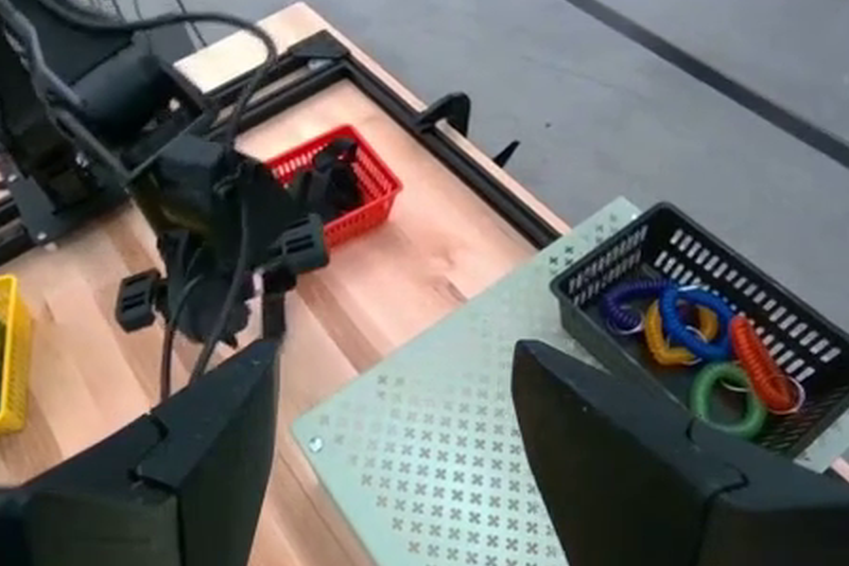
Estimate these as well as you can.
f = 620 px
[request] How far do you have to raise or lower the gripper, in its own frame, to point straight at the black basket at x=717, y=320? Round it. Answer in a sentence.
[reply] Shift 13 cm down.
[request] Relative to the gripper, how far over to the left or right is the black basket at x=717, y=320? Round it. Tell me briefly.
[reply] 24 cm right, more or less.
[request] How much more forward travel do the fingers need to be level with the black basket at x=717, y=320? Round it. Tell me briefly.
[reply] Looks like 27 cm.
